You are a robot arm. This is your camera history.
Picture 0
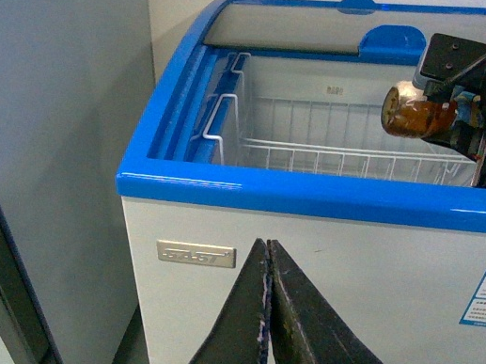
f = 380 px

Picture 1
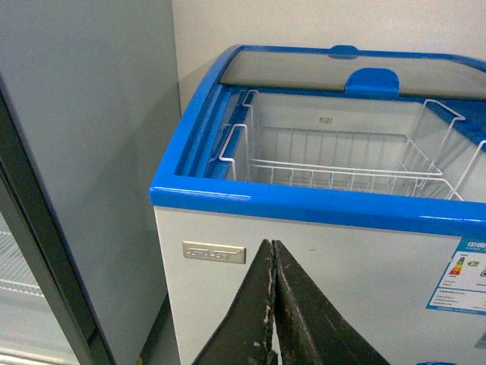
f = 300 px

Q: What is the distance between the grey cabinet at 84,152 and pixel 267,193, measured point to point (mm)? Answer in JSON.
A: {"result_mm": 352}
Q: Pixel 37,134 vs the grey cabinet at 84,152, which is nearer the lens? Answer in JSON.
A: {"result": "pixel 37,134"}
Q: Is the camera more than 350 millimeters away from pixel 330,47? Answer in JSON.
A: {"result": true}
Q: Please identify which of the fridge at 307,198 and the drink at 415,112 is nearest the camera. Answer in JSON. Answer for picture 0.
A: {"result": "fridge"}
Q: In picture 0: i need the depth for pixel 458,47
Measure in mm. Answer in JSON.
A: {"result_mm": 308}
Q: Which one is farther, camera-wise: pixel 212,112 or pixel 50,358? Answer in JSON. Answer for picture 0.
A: {"result": "pixel 50,358"}
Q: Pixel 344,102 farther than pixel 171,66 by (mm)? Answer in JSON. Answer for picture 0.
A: {"result_mm": 373}
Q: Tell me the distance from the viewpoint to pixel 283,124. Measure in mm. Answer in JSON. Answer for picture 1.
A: {"result_mm": 804}
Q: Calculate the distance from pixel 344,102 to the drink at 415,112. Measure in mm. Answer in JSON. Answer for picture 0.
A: {"result_mm": 477}
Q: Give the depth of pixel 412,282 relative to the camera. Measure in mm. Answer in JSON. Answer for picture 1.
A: {"result_mm": 324}
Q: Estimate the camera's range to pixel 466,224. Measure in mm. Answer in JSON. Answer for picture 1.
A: {"result_mm": 276}
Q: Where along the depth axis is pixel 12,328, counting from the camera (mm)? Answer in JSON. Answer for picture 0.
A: {"result_mm": 500}
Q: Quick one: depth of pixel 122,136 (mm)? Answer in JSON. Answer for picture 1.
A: {"result_mm": 598}
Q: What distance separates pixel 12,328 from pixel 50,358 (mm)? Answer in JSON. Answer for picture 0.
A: {"result_mm": 118}
